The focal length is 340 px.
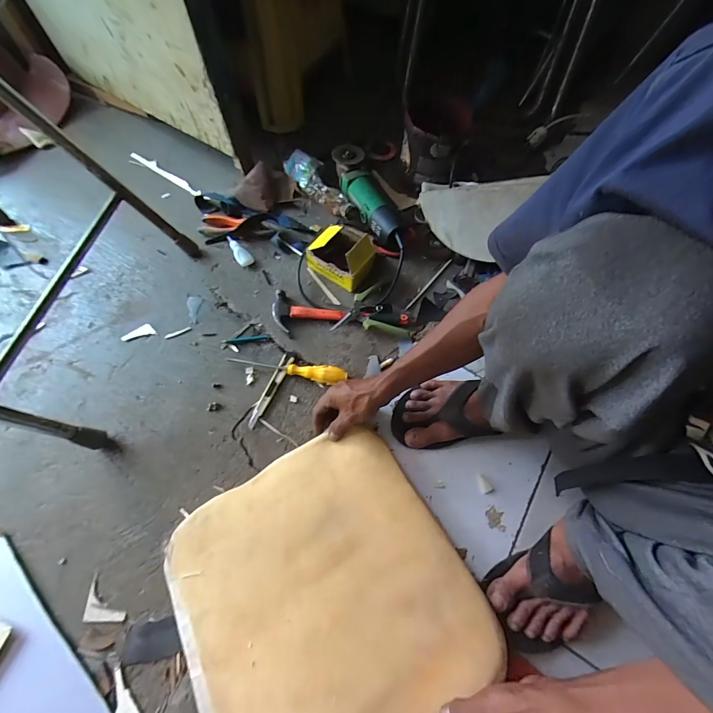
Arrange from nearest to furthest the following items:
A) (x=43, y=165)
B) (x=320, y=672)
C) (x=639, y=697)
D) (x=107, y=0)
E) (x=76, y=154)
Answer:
(x=639, y=697)
(x=320, y=672)
(x=76, y=154)
(x=107, y=0)
(x=43, y=165)

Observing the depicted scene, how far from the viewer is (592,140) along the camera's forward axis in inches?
9.73

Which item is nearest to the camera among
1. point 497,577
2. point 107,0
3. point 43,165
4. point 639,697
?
point 639,697

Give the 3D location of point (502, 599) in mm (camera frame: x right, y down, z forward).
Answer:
(196, 325, 457)

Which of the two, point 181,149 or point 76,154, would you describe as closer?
point 76,154

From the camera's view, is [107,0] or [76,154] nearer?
[76,154]

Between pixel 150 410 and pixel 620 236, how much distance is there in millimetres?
651

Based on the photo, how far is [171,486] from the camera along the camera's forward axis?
21.16 inches

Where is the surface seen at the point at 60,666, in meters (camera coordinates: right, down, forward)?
(-0.380, 0.397, 0.437)

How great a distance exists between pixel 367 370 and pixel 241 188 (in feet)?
1.648

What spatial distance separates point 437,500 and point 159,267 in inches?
27.06

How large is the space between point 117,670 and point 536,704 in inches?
19.82

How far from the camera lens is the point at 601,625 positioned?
0.476 m

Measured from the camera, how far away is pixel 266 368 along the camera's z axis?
619 millimetres

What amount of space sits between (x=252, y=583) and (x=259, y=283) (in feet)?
1.714

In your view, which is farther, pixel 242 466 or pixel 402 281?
pixel 402 281

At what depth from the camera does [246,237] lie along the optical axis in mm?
731

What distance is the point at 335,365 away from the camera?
63.4 centimetres

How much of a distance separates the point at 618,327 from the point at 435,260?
608 millimetres

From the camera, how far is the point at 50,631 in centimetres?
45.1

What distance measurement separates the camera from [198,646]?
43.1cm

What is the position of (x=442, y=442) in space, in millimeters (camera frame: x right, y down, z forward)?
(140, 140, 559)

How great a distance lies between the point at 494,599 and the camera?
46.1 cm
